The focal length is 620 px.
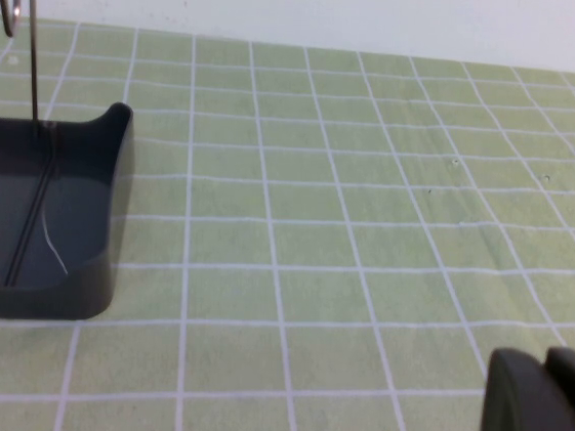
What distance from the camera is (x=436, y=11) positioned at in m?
0.736

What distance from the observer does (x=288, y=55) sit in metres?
0.728

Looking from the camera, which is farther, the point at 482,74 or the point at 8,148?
the point at 482,74

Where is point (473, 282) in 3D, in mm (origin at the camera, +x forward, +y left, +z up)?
(485, -145, -52)

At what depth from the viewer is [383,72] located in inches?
28.86

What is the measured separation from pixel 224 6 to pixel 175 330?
43.2cm

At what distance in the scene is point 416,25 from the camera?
29.31 inches

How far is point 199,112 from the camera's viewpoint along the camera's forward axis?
61.1 cm

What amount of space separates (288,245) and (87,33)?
0.376 metres

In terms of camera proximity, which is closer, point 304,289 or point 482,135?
point 304,289

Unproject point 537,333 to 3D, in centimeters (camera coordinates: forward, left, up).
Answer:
(45.3, -18.2, -8.6)

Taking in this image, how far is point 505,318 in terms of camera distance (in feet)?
1.506

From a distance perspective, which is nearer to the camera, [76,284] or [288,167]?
[76,284]

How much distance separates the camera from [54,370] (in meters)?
0.373

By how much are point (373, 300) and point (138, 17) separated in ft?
1.459

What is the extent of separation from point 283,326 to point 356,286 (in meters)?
0.071

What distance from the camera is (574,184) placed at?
2.005ft

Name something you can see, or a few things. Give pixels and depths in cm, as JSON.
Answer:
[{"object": "rack", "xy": [57, 213], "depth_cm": 48.0}]
